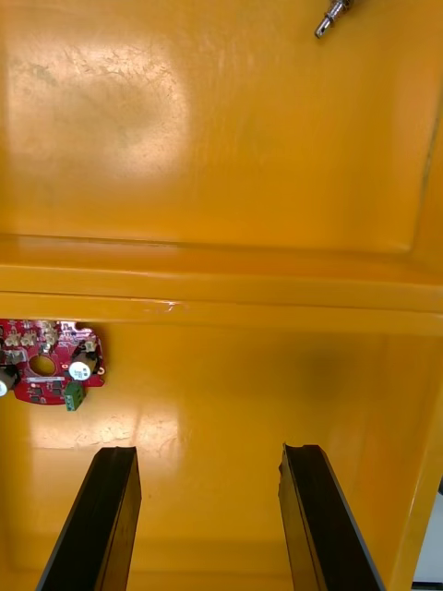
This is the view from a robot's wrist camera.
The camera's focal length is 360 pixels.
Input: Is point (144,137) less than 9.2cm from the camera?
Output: no
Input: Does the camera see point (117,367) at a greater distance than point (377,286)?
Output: yes
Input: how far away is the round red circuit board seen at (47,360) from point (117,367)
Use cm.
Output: about 5.2cm
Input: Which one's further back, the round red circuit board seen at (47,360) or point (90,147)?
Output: the round red circuit board seen at (47,360)
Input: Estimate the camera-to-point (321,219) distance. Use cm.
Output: about 24.5cm
